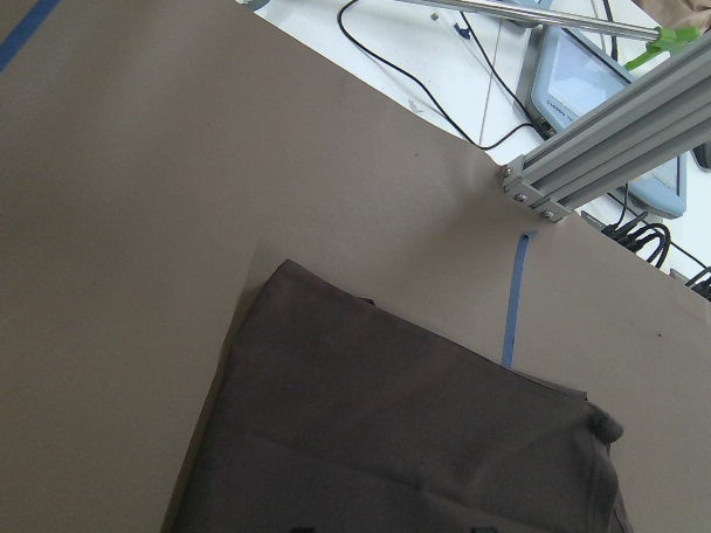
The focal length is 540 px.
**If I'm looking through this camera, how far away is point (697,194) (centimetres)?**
88.0 centimeters

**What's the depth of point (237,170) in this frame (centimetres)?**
37.1 centimeters

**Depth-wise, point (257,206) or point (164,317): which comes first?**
point (164,317)

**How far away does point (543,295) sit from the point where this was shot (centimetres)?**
47.5 centimeters

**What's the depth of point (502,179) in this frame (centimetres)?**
49.2 centimeters

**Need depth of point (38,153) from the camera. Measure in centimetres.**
31.1 centimeters

